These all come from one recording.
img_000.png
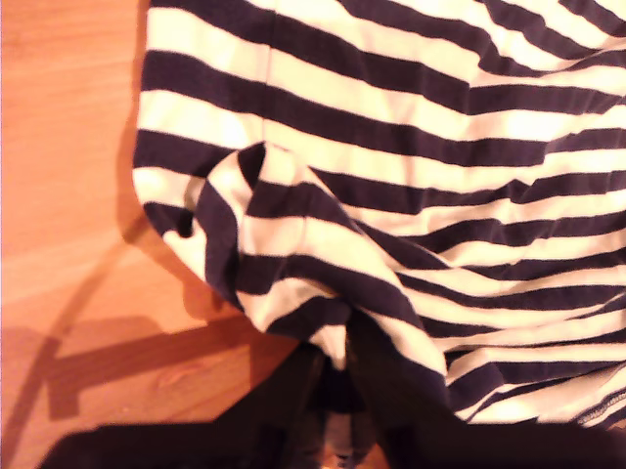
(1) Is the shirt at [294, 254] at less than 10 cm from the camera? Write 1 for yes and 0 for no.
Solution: 0
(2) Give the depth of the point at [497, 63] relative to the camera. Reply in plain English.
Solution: Measured from the camera, the point at [497, 63] is 17.6 cm away.
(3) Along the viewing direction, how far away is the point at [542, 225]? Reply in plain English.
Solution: In this image, the depth of the point at [542, 225] is roughly 18.5 cm.
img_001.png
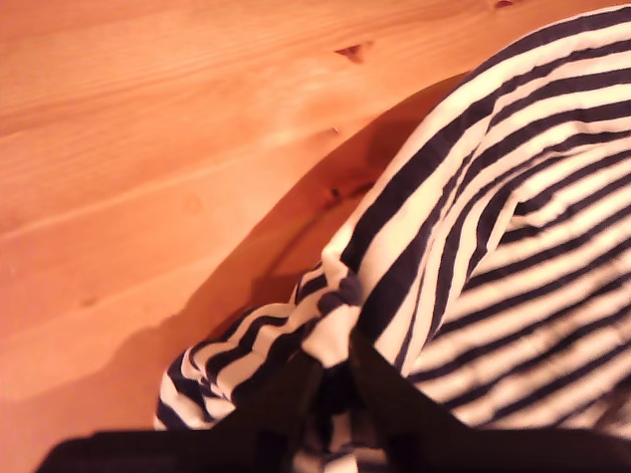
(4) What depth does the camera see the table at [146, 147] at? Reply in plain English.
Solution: From the lens, the table at [146, 147] is about 25.0 cm away.
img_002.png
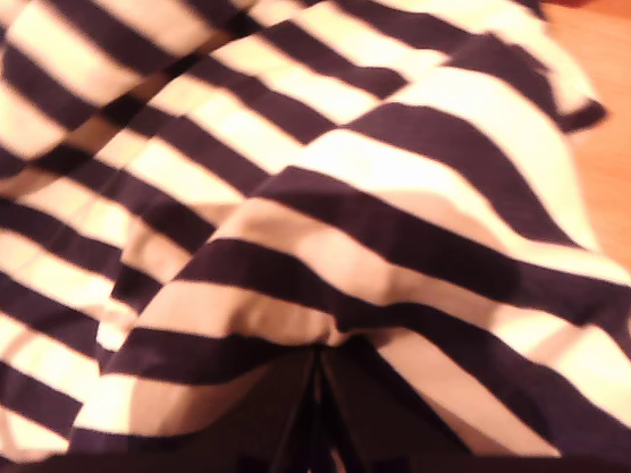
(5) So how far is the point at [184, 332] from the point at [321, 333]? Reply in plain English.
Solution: Measured in 3D, the distance from the point at [184, 332] to the point at [321, 333] is 2.9 cm.
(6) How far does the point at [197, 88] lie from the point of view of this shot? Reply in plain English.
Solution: Looking through the camera, the point at [197, 88] is about 14.9 cm away.
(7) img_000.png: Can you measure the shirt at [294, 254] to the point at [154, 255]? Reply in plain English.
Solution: The actual distance between the shirt at [294, 254] and the point at [154, 255] is close to 4.1 cm.
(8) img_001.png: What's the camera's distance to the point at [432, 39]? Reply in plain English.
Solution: Seen from the camera, the point at [432, 39] lies at a depth of 32.0 cm.
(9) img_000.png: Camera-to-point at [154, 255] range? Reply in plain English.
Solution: Relative to the camera, the point at [154, 255] sits at a depth of 12.8 cm.
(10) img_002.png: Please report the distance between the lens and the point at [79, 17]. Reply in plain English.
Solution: The camera is separated from the point at [79, 17] by 12.9 cm.
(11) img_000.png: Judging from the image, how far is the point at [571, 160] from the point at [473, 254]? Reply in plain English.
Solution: The straight-line distance between the point at [571, 160] and the point at [473, 254] is 7.0 cm.
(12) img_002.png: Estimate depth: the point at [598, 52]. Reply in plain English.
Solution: The camera is separated from the point at [598, 52] by 15.1 cm.
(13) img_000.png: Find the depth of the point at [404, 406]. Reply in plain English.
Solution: The picture puts the point at [404, 406] at a depth of 8.3 cm.
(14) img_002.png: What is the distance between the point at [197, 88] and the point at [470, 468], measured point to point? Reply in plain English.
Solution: The straight-line distance between the point at [197, 88] and the point at [470, 468] is 12.6 cm.
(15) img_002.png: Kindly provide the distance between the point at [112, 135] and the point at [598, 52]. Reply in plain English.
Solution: Measured in 3D, the distance from the point at [112, 135] to the point at [598, 52] is 14.3 cm.
